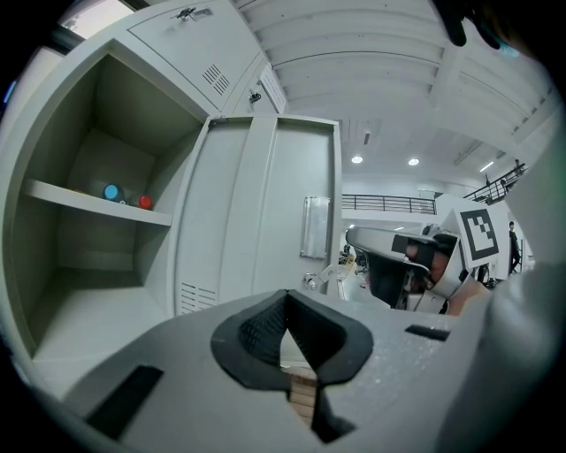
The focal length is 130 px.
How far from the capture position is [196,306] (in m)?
0.18

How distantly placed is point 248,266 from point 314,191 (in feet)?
0.48

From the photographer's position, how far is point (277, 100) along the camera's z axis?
451mm

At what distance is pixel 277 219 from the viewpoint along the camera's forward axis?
0.636ft

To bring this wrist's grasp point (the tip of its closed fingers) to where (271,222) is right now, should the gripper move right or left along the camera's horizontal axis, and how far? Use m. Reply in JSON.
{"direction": "left", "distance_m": 0.025}

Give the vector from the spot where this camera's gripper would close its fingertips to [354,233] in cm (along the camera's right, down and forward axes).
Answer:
(8.0, -4.3, 4.6)

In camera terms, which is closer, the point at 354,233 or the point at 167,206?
the point at 354,233

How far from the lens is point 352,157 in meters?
4.97

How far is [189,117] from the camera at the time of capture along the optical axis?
0.704 ft

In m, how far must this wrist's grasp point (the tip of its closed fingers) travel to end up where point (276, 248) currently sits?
0.08

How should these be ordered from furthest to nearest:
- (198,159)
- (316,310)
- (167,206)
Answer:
(167,206) → (198,159) → (316,310)

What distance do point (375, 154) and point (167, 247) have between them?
6.19 metres

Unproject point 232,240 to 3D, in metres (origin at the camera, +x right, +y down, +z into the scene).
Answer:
(-0.073, 0.022, 0.183)

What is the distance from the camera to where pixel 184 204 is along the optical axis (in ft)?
0.64

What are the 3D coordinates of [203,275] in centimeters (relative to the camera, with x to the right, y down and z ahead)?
(-12.4, 7.9, 18.3)

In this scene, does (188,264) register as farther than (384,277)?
Yes

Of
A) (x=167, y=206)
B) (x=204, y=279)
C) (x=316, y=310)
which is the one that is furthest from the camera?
(x=167, y=206)

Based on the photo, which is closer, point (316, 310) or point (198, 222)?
point (316, 310)

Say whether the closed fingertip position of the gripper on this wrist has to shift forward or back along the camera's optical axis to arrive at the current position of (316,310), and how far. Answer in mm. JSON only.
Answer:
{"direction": "back", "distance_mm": 39}

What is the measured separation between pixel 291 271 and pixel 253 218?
91mm

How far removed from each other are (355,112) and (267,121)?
1.66 metres

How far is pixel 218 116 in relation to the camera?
222 mm

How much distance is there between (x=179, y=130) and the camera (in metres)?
0.26

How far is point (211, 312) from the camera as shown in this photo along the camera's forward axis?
0.214 ft

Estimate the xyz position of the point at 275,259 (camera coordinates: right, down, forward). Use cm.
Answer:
(-1.1, 5.0, 18.6)

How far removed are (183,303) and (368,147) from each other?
5981mm

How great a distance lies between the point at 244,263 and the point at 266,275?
0.04 metres
